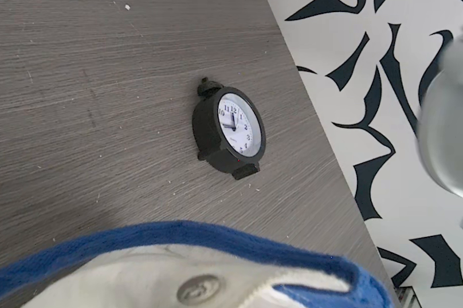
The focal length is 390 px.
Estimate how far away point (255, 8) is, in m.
0.745
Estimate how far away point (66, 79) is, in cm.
40.2
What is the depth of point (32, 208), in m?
0.335
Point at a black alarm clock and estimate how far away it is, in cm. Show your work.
Pixel: (229, 134)
Edges: (213, 167), (242, 92)
Size in the image = √((242 - 213)² + (167 - 92)²) = 80 px
Real size ≈ 10.8 cm
Distance from the camera = focal length · real size / size in the image = 390 · 10.8 / 80 = 52.6 cm
